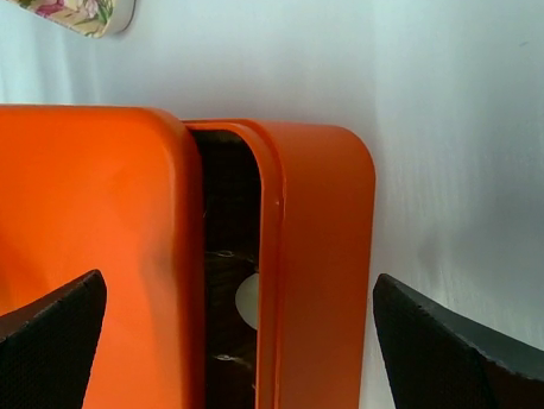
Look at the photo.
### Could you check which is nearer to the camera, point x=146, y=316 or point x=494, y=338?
point x=494, y=338

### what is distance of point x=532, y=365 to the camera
8.1 cm

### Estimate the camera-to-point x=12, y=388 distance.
8.8 cm

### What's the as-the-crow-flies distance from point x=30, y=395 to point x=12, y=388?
0.9 cm

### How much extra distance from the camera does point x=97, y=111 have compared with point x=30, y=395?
6.1 cm

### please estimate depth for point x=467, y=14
15.2 cm

